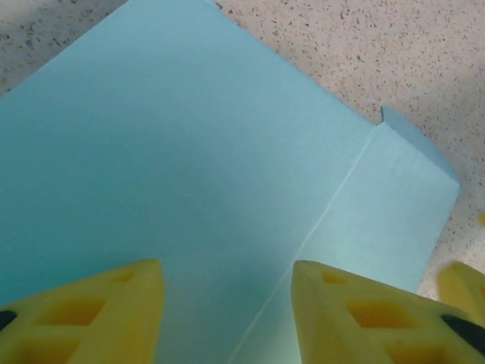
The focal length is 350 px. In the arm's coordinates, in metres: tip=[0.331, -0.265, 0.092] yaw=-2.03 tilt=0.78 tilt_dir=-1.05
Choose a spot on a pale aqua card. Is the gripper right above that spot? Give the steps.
Pale aqua card: at (167, 140)
Spot straight below the gripper: (216, 273)
Error right in the picture ≈ -0.011 m
Error up in the picture ≈ 0.039 m
Picture right, in the arm's axes = (cos(yaw), sin(yaw)) = (cos(-2.03), sin(-2.03)) = (-0.443, -0.896)
Picture up, in the arm's axes = (-sin(yaw), cos(yaw)) = (0.896, -0.443)
Move = error right * picture right + error up * picture up = -0.011 * (-0.443, -0.896) + 0.039 * (0.896, -0.443) = (0.040, -0.007) m
Target = tip + move = (0.331, -0.265) + (0.040, -0.007) = (0.371, -0.272) m
Distance to move = sqrt(0.040^2 + (-0.007)^2) = 0.041 m
Lined up (within 0.02 m)? 0.041 >= 0.02, so no
